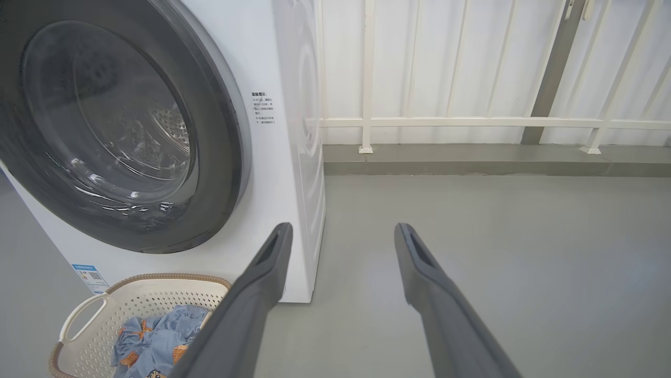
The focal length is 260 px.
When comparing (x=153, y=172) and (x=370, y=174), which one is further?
(x=370, y=174)

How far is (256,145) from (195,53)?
0.479ft

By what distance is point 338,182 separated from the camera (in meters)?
1.169

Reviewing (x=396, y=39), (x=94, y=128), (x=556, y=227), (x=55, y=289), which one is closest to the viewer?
(x=94, y=128)

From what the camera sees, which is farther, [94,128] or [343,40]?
[343,40]

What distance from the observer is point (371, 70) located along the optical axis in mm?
1106

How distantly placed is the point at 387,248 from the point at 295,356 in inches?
15.35

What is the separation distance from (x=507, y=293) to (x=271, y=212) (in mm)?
602

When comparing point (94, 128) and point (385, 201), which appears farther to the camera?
point (385, 201)

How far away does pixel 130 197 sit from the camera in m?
0.489

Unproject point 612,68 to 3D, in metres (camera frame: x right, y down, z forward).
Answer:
(1.105, -0.468, 0.951)

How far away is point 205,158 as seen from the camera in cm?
39.0

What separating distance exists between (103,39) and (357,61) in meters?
0.944

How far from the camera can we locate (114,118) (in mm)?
451

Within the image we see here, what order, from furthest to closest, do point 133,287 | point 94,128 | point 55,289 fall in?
point 55,289, point 133,287, point 94,128

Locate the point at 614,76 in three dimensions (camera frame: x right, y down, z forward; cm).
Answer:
(112.3, -44.2, 96.3)

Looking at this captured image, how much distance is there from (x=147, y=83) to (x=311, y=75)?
29.7cm

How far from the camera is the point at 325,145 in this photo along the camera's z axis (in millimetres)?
1367

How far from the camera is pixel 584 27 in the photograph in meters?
0.929

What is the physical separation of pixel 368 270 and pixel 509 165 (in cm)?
92.4

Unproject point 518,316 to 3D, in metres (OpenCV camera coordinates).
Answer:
(0.419, 0.293, 0.567)

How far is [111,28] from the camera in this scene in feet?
1.065

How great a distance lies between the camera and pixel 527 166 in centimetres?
117.3
